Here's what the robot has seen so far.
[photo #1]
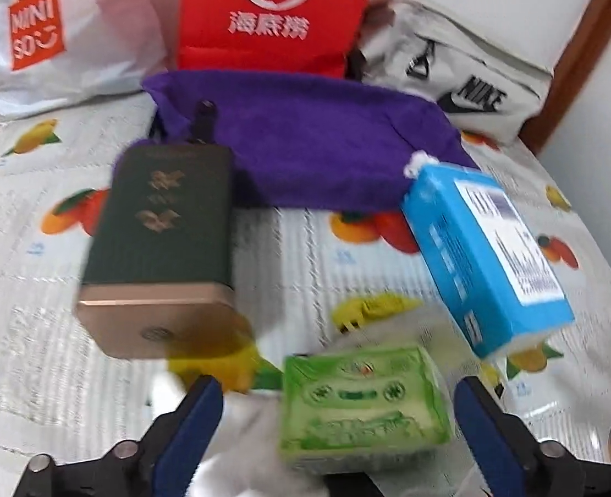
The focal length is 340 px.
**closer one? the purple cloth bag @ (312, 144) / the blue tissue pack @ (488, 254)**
The blue tissue pack.

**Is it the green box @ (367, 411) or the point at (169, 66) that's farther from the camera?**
The point at (169, 66).

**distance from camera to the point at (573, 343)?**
9.7 in.

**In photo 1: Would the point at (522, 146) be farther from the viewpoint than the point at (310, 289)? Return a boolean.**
True

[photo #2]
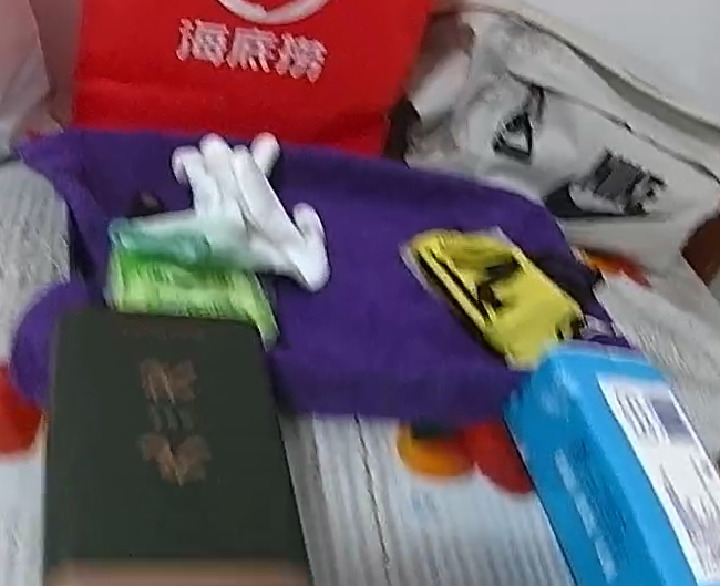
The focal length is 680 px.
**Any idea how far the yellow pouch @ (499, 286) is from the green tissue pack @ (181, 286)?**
7.6 in.

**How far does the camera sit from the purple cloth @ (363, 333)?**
14.7 in.

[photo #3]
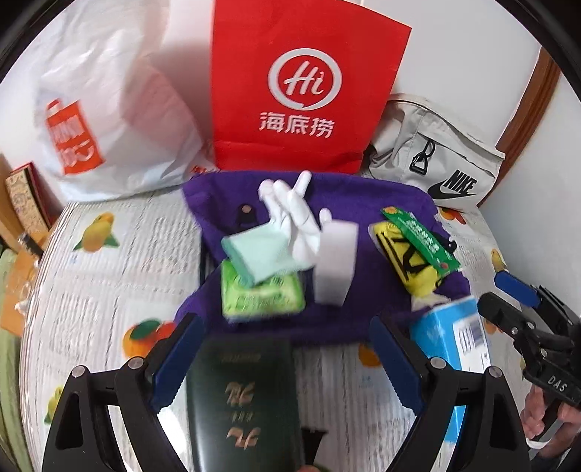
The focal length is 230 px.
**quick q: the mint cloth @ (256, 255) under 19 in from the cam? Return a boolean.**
True

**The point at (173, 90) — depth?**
8.5 in.

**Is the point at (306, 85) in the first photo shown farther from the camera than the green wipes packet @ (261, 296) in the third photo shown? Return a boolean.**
True

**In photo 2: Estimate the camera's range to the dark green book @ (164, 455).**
7.7 in.

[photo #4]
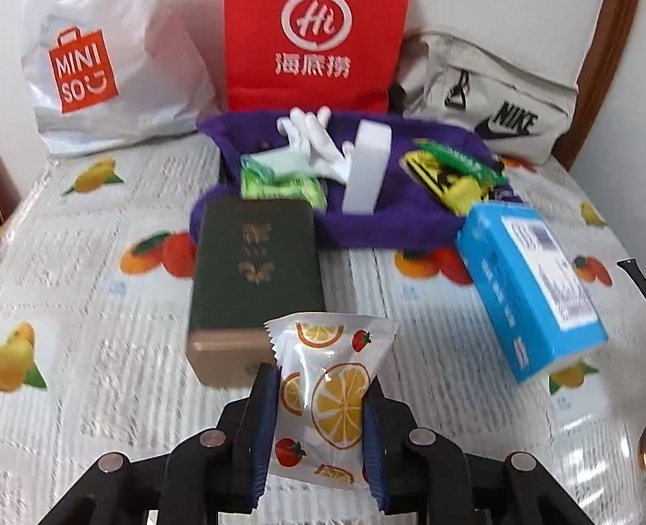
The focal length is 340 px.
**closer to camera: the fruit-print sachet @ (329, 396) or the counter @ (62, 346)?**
The fruit-print sachet.

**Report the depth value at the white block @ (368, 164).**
11.1 in.

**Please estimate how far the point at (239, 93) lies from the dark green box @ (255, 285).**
13.5 in.

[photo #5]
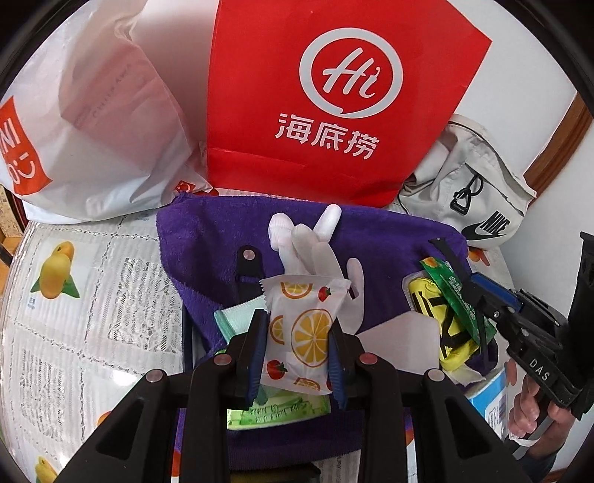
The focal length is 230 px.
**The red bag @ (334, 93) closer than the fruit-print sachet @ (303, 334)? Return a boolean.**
False

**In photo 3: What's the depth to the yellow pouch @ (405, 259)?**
10.0 in.

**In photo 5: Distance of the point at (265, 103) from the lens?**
6.2 in.

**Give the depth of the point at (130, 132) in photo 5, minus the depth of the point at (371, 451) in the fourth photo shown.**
1.5 in.

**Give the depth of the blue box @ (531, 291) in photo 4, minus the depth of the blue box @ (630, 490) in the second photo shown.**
-2.0 in.

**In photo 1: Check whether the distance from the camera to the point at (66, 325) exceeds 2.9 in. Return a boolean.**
True

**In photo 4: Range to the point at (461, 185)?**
12.8 in.

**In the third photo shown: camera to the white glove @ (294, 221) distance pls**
9.8 in.

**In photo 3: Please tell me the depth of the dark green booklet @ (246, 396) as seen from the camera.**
4.7 in.

